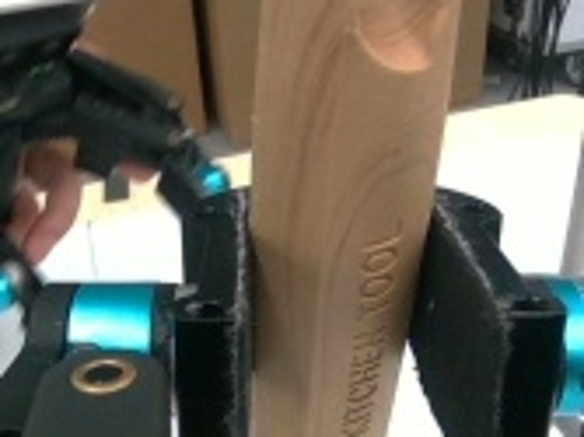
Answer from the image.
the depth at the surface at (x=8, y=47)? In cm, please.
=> ~26.3 cm
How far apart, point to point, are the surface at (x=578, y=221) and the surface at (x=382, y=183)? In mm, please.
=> ~300 mm
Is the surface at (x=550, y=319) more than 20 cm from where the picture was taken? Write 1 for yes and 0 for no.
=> 0
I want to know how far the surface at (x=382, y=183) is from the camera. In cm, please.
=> ~8.7 cm
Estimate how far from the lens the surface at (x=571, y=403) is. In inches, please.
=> ~3.2 in
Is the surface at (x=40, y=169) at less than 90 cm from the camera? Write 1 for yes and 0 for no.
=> 1
